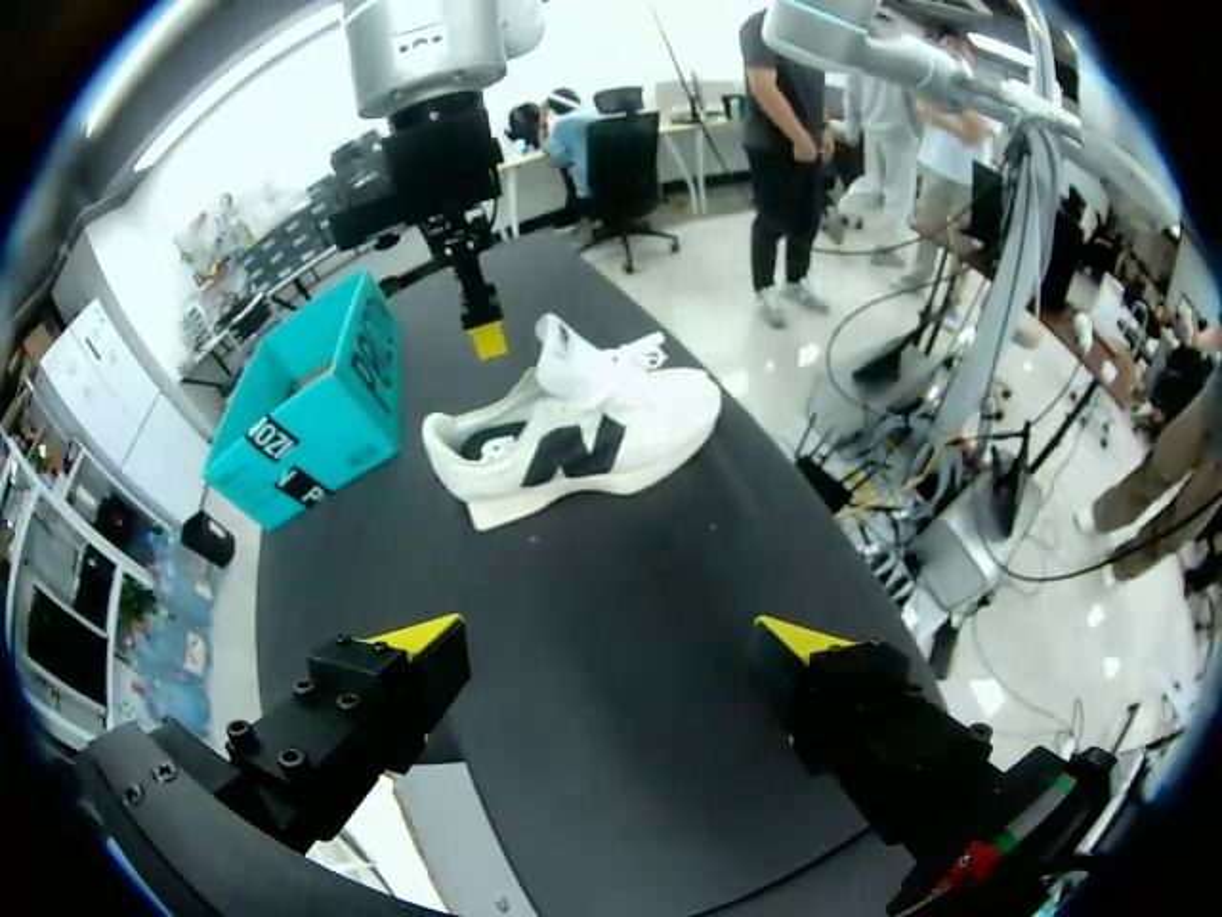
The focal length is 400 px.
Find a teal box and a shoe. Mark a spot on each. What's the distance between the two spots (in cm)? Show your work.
Teal box: pixel (312, 419), depth: about 38.5 cm
Shoe: pixel (604, 421), depth: about 35.8 cm
Difference in the image plane: about 35.3 cm
Depth difference = 38.5 - 35.8 = 2.7 cm
Total distance = sqrt(difference in the image plane^2 + depth difference^2) = sqrt(35.3^2 + 2.7^2) = 35.4 cm
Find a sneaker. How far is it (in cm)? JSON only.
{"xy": [766, 300], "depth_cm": 174.8}
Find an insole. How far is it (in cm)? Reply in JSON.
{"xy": [485, 444], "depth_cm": 39.4}
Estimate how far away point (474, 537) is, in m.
0.396
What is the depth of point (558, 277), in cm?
70.1
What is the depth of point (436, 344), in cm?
63.9
